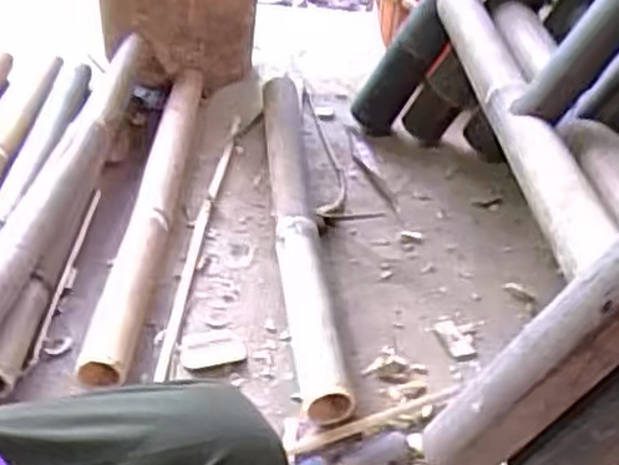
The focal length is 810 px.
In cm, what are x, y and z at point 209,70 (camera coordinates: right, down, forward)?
(-15.4, -25.0, 124.9)

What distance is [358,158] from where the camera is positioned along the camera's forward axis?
3.805 feet

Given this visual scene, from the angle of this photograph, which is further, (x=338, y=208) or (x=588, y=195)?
(x=338, y=208)

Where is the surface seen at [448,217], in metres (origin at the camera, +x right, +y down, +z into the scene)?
(0.186, -0.020, 1.088)

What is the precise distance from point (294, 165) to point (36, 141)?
35.4 centimetres

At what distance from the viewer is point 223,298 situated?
935 millimetres

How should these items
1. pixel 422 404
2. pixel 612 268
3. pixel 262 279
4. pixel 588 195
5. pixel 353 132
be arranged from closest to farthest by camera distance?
pixel 612 268 → pixel 588 195 → pixel 422 404 → pixel 262 279 → pixel 353 132

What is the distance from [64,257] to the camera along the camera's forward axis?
88.0 cm

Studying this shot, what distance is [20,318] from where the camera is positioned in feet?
2.789

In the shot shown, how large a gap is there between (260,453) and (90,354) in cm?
42.3

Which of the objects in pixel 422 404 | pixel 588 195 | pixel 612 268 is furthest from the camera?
pixel 422 404

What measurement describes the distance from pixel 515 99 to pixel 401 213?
0.858ft

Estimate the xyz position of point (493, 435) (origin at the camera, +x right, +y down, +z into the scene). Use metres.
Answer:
(0.166, 0.183, 0.731)

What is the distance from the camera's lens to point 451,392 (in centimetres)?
83.5

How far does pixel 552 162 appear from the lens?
0.779 m

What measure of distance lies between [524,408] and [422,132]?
61.0 centimetres

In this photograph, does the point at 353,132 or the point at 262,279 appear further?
the point at 353,132

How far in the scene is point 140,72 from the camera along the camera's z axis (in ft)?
4.063

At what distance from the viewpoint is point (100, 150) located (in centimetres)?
100.5

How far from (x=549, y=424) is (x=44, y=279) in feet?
1.751

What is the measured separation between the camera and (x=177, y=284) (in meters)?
0.947

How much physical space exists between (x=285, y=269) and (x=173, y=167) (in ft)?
0.820

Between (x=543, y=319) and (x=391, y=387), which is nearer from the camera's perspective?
(x=543, y=319)
